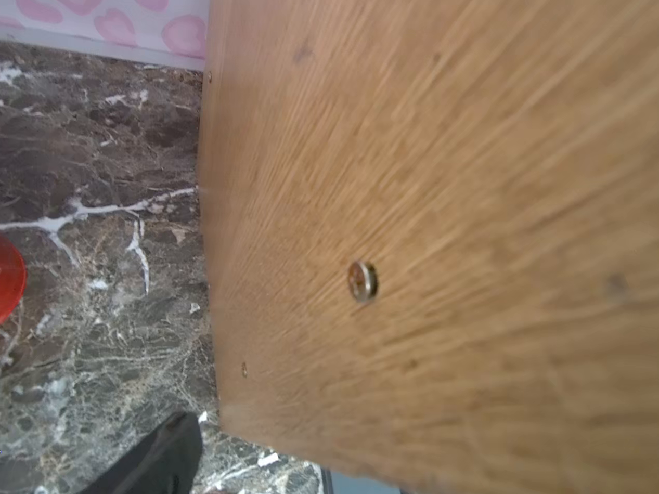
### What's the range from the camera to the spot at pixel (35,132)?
As far as I can tell, the spot at pixel (35,132) is 14.4 inches from the camera.

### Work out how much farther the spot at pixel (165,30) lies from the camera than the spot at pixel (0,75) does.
The difference in camera distance, the spot at pixel (165,30) minus the spot at pixel (0,75), is 2.6 inches.

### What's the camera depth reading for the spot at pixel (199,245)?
Along the camera's viewing axis, the spot at pixel (199,245) is 15.0 inches out.

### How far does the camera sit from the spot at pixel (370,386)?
The distance from the camera to the spot at pixel (370,386) is 2.9 inches.

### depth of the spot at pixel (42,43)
The spot at pixel (42,43) is at a depth of 15.7 inches.

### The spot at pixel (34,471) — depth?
The spot at pixel (34,471) is at a depth of 11.2 inches.

